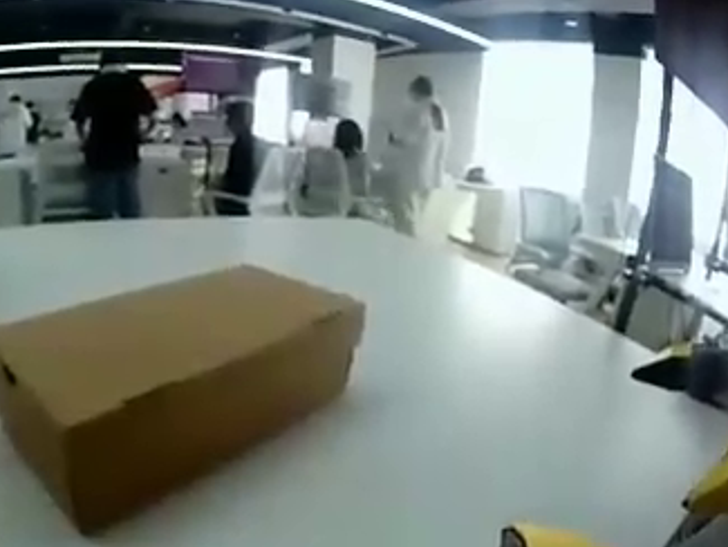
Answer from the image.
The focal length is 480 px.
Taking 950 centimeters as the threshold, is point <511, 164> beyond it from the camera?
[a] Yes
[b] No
b
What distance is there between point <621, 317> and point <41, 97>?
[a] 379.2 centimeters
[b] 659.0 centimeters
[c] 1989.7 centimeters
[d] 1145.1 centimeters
b
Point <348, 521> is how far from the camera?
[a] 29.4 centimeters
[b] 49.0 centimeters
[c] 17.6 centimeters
a
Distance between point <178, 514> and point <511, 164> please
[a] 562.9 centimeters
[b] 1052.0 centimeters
a
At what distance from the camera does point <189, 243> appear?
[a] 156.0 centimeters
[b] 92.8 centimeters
b
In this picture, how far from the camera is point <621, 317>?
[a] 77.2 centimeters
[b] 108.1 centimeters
b
